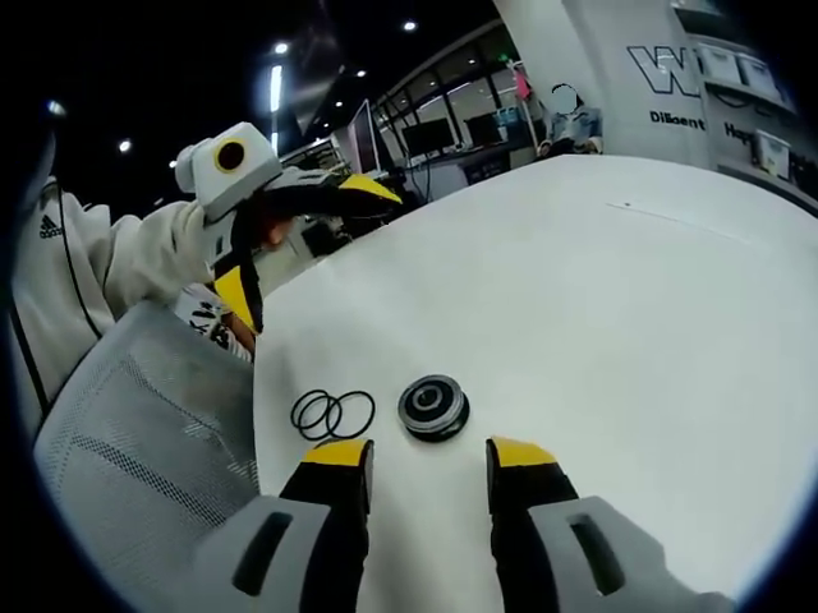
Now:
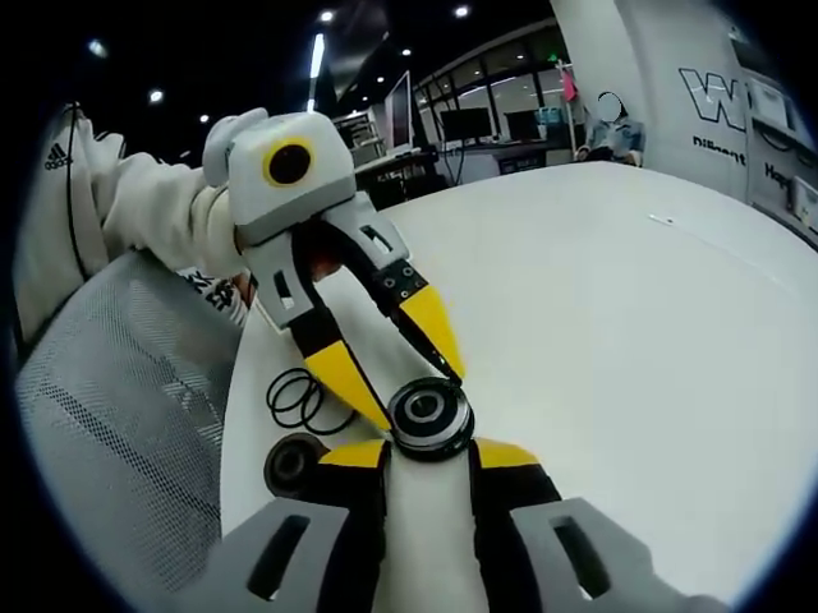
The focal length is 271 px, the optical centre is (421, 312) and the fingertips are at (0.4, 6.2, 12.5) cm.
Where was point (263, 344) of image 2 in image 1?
[277, 370]
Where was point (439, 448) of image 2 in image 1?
[439, 430]
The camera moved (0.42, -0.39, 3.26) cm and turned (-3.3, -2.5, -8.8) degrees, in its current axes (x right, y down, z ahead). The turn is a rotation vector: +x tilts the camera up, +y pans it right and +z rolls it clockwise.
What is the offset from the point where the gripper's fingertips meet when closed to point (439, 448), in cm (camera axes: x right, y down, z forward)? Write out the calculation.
In image 1: (439, 430)
Lens distortion: too large to triangulate
Depth ~ 11.1 cm
Right of the camera ~ 0.8 cm
Down from the camera ~ 6.1 cm
Offset = (right, down, depth) - fingertips = (0.8, 6.1, 11.1) - (0.4, 6.2, 12.5) = (0.4, -0.1, -1.4) cm
Would closing now pinch that exact spot? yes
